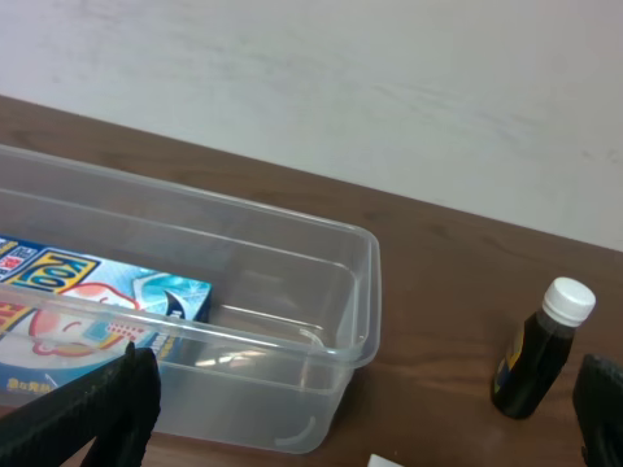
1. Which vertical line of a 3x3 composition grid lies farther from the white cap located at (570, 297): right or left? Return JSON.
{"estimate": "left"}
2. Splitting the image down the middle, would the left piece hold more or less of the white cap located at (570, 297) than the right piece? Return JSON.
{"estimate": "less"}
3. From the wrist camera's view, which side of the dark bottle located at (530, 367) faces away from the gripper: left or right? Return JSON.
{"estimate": "right"}
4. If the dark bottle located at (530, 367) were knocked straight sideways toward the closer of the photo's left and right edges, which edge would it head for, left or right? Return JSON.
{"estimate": "right"}
